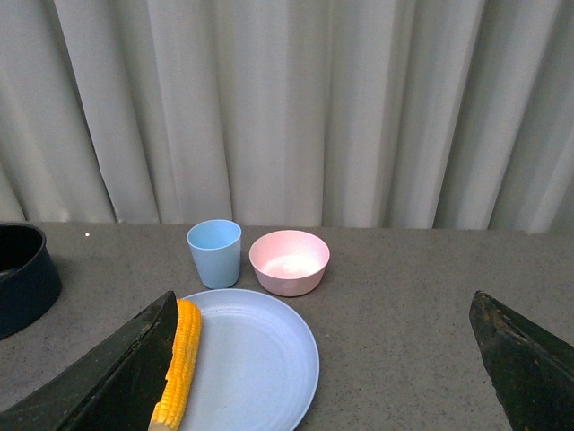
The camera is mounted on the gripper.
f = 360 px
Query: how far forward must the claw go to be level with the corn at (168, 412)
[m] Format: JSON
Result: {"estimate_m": 0.120}
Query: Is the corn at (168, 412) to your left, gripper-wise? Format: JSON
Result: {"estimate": true}
